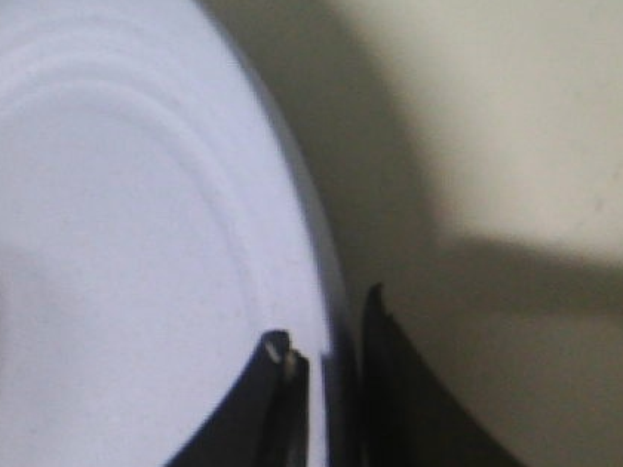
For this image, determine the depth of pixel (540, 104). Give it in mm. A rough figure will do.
approximately 125 millimeters
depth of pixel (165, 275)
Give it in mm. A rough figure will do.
approximately 165 millimeters
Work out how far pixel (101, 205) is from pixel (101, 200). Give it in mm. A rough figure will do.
approximately 1 millimeter
